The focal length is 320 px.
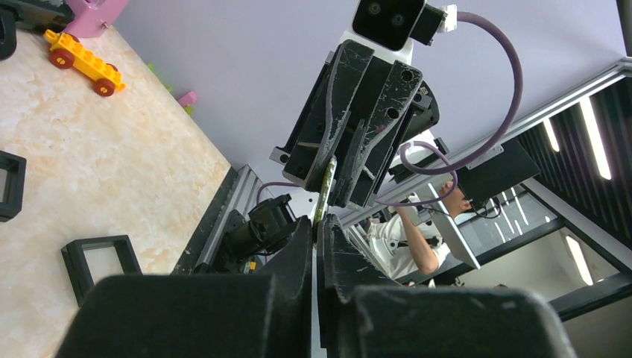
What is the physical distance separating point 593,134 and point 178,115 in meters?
3.888

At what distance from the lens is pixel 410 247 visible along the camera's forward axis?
5.093 ft

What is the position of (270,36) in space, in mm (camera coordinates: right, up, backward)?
(-116, 324, -732)

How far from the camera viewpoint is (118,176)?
0.467 m

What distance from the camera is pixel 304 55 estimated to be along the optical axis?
753mm

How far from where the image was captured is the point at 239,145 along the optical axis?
853 millimetres

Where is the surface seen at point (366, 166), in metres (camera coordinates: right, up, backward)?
(0.030, 0.008, -0.213)

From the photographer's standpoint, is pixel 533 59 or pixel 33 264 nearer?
pixel 33 264

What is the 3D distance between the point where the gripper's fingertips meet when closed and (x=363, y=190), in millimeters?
72

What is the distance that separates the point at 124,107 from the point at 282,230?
0.352 meters

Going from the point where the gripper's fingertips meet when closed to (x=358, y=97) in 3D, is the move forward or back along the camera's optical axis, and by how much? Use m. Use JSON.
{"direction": "forward", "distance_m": 0.067}

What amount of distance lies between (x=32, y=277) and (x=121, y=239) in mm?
96

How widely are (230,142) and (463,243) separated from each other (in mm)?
772

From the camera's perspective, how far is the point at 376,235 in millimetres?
1604

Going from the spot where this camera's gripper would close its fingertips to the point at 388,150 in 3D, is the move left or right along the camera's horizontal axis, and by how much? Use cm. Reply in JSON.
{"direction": "right", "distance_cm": 4.6}

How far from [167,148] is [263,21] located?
1.165 ft

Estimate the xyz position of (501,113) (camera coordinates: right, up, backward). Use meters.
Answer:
(0.467, 0.169, -0.829)

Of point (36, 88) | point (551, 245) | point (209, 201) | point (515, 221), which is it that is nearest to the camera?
point (36, 88)

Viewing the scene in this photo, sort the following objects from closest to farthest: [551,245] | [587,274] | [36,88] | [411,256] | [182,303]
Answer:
[182,303] → [36,88] → [411,256] → [587,274] → [551,245]

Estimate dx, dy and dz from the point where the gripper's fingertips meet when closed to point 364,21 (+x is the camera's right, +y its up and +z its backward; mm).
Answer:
(31, 132, -79)

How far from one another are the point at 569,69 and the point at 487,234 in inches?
176.56

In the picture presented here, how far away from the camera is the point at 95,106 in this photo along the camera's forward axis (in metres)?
0.500

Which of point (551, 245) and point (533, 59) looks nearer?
point (533, 59)

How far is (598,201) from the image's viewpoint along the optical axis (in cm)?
367.7

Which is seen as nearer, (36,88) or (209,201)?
(36,88)

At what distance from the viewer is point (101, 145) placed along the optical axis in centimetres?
46.9

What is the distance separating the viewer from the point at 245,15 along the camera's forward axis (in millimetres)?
710
